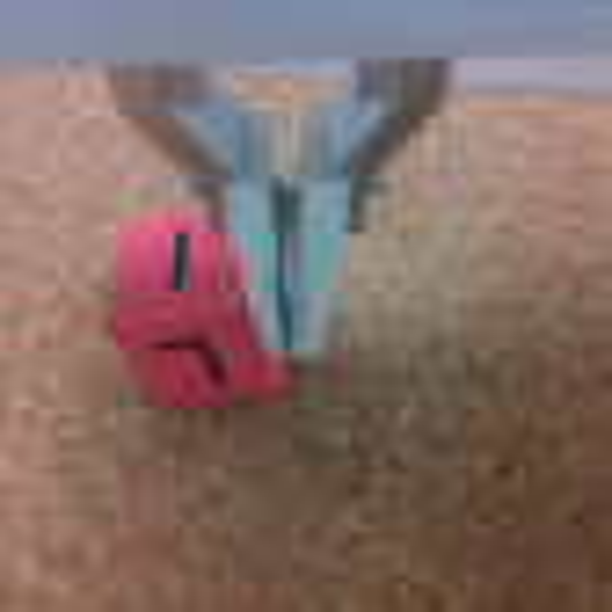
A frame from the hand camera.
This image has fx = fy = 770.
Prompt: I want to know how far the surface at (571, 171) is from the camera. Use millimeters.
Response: 245 mm

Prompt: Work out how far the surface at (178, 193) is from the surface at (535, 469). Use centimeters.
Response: 13.8 cm

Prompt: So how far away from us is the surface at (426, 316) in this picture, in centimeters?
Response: 21.2 cm

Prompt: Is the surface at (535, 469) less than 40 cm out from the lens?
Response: yes

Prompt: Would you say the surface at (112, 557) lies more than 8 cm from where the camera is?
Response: yes

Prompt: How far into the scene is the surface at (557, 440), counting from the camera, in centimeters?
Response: 18.8 cm

